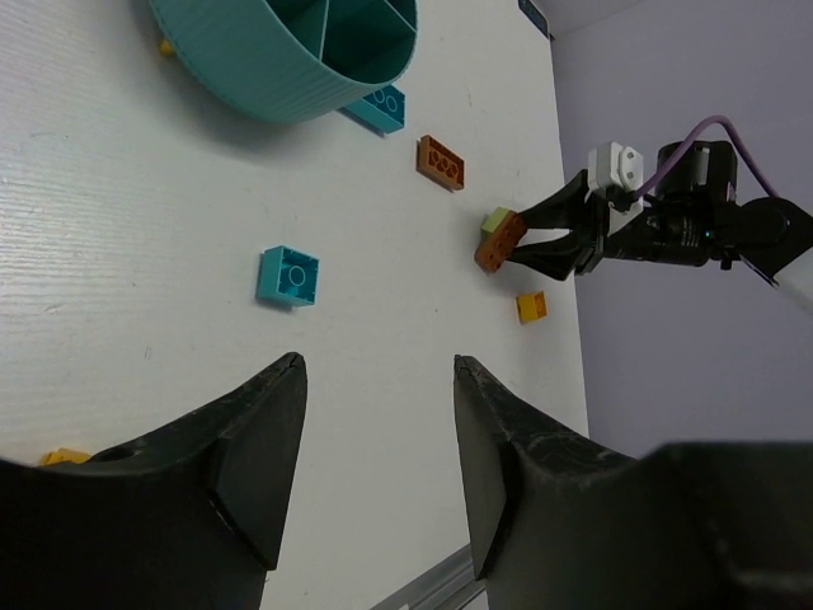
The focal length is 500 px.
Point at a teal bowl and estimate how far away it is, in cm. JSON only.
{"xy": [283, 60], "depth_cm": 25.1}
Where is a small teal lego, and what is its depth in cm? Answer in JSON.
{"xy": [288, 272], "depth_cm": 31.8}
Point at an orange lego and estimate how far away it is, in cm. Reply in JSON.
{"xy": [441, 165], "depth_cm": 48.6}
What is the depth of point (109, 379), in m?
0.25
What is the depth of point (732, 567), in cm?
3.0
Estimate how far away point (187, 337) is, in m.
0.28
